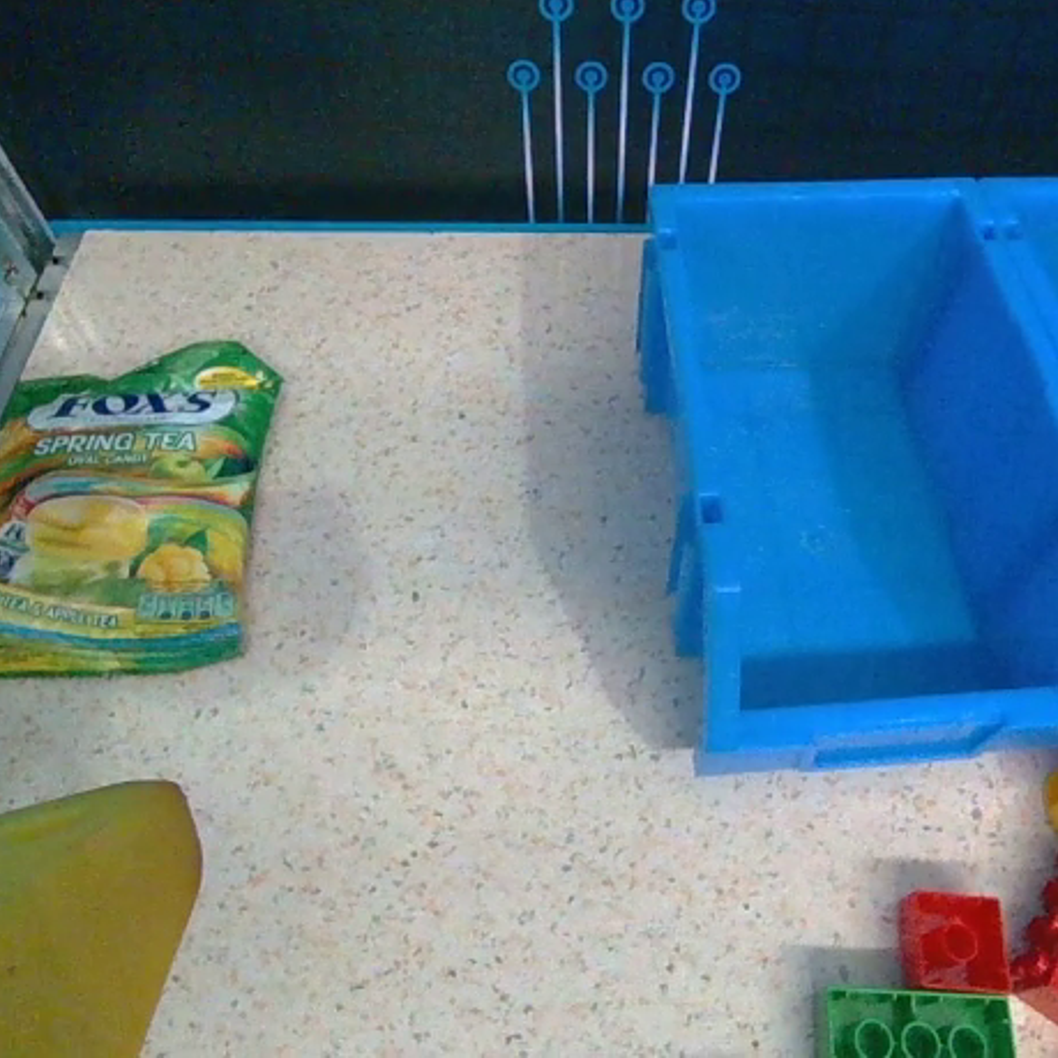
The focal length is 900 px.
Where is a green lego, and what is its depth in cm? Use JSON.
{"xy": [918, 1026], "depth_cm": 30.3}
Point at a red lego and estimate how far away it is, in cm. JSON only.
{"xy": [955, 939], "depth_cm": 32.0}
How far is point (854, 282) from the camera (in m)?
0.438
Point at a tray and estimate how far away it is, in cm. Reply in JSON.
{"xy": [902, 482], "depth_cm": 44.8}
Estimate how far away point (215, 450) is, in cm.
41.7
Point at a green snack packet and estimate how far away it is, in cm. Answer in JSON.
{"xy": [107, 505], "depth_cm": 39.3}
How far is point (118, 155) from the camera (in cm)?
52.0
